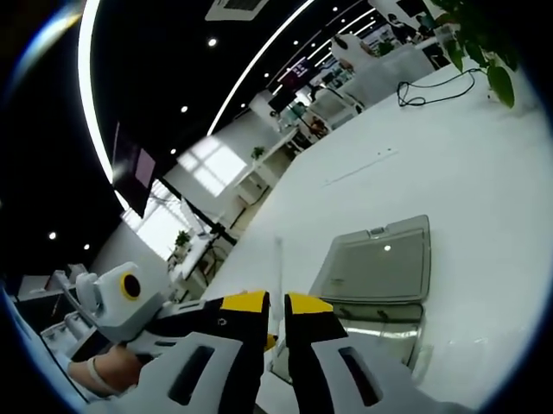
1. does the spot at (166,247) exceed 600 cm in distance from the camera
no
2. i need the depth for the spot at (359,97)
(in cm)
approx. 138.9 cm
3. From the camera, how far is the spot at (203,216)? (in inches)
approx. 39.2 in
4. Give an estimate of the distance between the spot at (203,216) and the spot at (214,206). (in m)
approx. 4.065 m
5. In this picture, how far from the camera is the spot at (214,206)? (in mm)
approx. 4847 mm
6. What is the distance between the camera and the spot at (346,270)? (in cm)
approx. 23.8 cm
